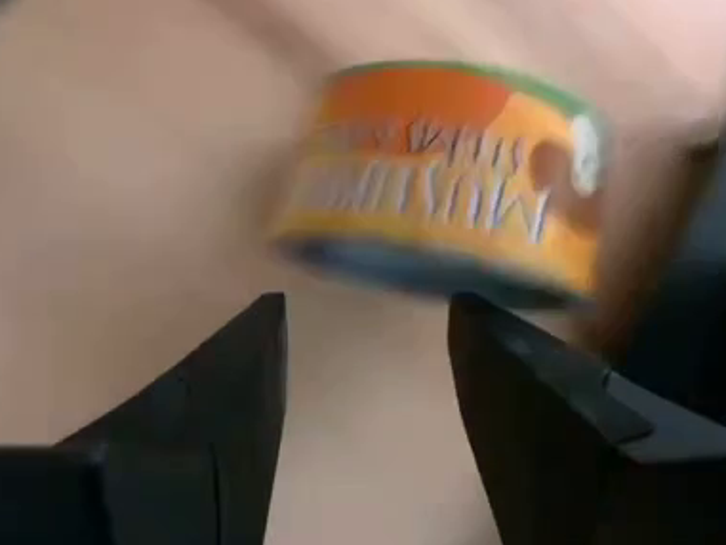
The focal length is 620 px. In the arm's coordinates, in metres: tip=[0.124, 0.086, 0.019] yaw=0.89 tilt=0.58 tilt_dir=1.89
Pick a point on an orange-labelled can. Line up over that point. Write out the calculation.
Orange-labelled can: at (446, 176)
Going straight down, the gripper lands at: (304, 308)
Offset right in the picture ≈ 0.005 m
Offset up in the picture ≈ 0.023 m
Picture right, in the arm's axes = (cos(yaw), sin(yaw)) = (cos(0.89), sin(0.89)) = (0.629, 0.777)
Picture up, in the arm's axes = (-sin(yaw), cos(yaw)) = (-0.777, 0.629)
Move = offset right * picture right + offset up * picture up = 0.005 * (0.629, 0.777) + 0.023 * (-0.777, 0.629) = (-0.015, 0.018) m
Target = tip + move = (0.124, 0.086) + (-0.015, 0.018) = (0.109, 0.104) m
Distance to move = sqrt((-0.015)^2 + 0.018^2) = 0.023 m
Lined up before moving (within 0.02 m)? 0.023 >= 0.02, so no
